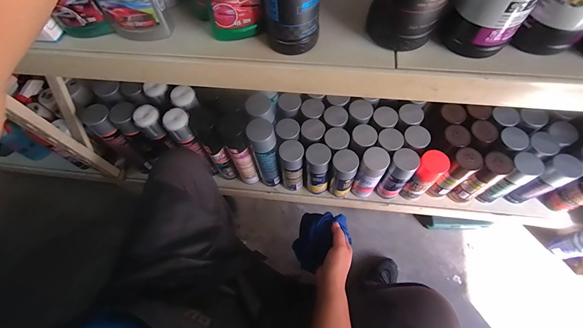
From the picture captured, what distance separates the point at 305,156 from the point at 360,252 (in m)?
0.43

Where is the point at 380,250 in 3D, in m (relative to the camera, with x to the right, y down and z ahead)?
(0.289, 0.282, 0.919)

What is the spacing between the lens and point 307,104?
755mm

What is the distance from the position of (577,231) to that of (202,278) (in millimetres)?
1003

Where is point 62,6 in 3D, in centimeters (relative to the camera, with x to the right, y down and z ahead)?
(-29.3, -20.2, 36.3)

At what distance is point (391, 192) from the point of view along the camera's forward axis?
0.81 meters

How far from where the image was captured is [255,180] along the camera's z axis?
2.827 ft

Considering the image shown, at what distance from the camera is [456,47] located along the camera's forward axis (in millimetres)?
365

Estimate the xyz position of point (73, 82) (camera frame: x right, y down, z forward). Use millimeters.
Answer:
(-624, -233, 812)

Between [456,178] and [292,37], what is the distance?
1.890 feet

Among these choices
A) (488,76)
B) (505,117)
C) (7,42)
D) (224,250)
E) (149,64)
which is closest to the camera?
(7,42)

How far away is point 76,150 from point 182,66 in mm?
525

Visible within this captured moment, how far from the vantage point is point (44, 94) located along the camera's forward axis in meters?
0.81

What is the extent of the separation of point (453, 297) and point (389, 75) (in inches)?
31.41

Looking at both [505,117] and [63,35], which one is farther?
[505,117]

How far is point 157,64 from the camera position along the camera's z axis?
0.40 meters

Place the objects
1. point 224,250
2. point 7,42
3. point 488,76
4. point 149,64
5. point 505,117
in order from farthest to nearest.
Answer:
point 505,117 > point 224,250 > point 149,64 > point 488,76 > point 7,42

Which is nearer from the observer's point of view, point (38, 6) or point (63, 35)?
point (38, 6)

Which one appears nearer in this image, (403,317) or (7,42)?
(7,42)

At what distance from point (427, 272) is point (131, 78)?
3.107ft

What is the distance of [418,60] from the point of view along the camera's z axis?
1.224 ft

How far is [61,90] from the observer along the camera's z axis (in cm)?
67.8

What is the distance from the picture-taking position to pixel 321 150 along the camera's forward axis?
2.257 feet
